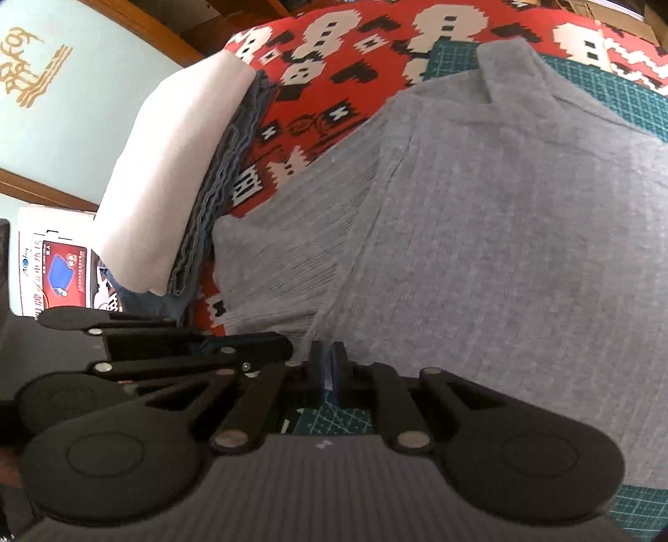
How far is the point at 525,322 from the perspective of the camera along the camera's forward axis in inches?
5.01

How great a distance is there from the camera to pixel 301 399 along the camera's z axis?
88 mm

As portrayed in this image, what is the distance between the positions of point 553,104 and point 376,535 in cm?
21.5

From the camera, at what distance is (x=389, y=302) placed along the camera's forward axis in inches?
6.44

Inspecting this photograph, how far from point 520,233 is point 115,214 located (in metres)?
0.310

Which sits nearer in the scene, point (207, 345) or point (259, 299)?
point (207, 345)

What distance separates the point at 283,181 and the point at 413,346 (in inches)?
6.14

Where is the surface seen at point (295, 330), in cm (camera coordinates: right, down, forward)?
(-1.6, 3.5, 18.6)

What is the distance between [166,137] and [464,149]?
220mm

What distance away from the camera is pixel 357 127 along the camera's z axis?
8.27 inches

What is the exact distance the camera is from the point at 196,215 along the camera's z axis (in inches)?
9.40

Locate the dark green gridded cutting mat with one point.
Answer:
(618,90)

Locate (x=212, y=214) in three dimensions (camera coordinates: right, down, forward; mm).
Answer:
(-92, -50, 245)

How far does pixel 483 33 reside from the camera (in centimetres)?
17.3

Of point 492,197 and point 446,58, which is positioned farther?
point 446,58

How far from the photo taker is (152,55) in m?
0.854

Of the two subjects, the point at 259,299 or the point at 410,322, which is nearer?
the point at 410,322

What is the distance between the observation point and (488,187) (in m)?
0.147
